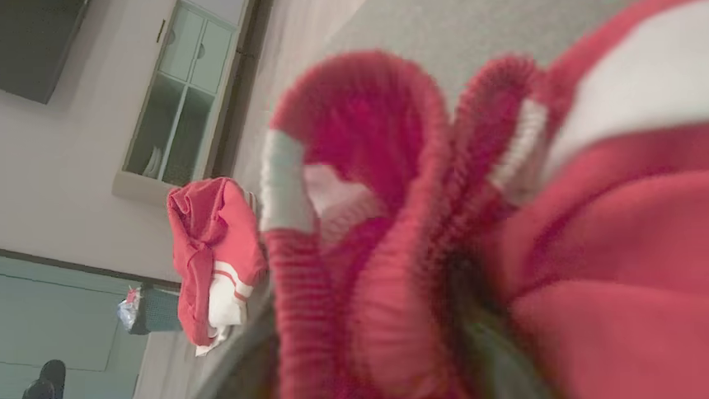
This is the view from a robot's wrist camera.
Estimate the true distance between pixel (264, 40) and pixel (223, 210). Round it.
233 cm
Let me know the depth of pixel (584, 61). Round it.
10 cm
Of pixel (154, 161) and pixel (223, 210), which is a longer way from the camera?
Pixel (154, 161)
